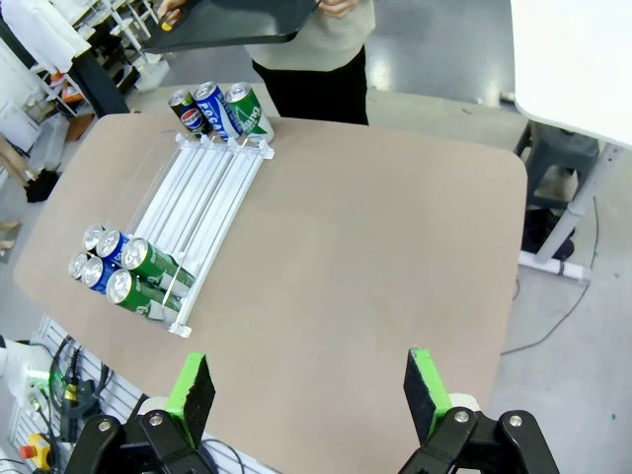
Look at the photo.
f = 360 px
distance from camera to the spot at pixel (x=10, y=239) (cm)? About 234.9 cm
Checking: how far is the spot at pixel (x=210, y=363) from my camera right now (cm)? About 52.6 cm
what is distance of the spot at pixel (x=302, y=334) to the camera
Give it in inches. About 20.1 in
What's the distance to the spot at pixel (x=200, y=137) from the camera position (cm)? About 74.2 cm
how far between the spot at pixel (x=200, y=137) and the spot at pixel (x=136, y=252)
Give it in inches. About 14.4 in
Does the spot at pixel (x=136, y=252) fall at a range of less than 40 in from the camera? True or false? True
